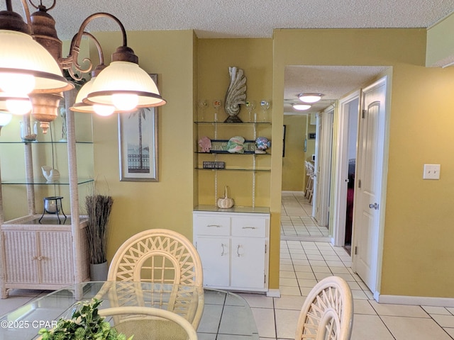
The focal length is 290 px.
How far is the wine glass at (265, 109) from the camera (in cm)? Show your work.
Edge pixels: (265, 100), (265, 122)
Physical size ≈ 22.3 cm
Size in the image = 122 - 100 = 22 px
Distance = focal length × physical size / size in the image = 290 × 22.3 / 22 = 294.0 cm
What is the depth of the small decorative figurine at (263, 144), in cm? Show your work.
Edge pixels: (263, 136), (263, 153)
Physical size ≈ 16.4 cm
Size in the image = 153 - 136 = 17 px
Distance = focal length × physical size / size in the image = 290 × 16.4 / 17 = 279.8 cm
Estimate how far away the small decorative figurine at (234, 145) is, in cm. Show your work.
Edge pixels: (227, 144), (244, 144)
Physical size ≈ 16.5 cm
Size in the image = 244 - 227 = 17 px
Distance = focal length × physical size / size in the image = 290 × 16.5 / 17 = 281.5 cm
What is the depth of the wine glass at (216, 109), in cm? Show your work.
Edge pixels: (217, 99), (217, 121)
Physical size ≈ 22.1 cm
Size in the image = 121 - 99 = 22 px
Distance = focal length × physical size / size in the image = 290 × 22.1 / 22 = 291.3 cm
